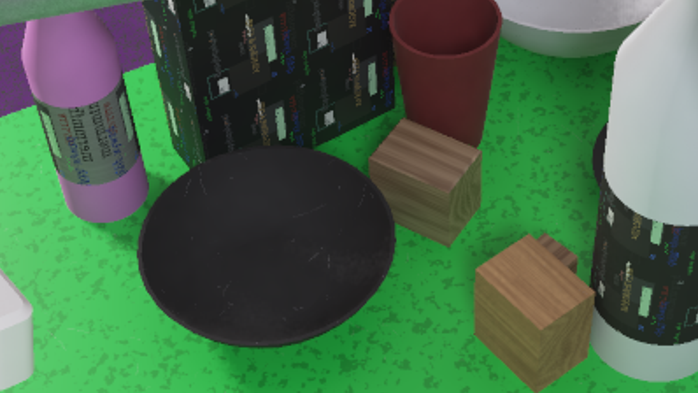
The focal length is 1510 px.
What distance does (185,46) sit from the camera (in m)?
0.962

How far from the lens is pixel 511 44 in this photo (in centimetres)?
116.0

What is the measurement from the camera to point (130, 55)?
82.42 inches

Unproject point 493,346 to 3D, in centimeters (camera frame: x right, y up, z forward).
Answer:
(9.3, -9.7, 96.6)

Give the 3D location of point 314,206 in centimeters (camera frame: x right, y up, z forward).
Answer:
(-2.4, -0.7, 104.3)

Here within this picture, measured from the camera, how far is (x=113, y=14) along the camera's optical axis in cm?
215.0

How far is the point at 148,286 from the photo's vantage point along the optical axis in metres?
0.967

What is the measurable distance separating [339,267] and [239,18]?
180mm

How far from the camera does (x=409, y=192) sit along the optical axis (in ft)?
3.319

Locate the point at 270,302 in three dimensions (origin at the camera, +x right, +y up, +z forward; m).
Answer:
(-0.052, -0.071, 1.004)

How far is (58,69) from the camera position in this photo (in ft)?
3.134

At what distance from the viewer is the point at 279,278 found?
101.7cm

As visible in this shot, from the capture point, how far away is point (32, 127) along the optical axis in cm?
112.9

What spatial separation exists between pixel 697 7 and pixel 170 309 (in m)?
0.396
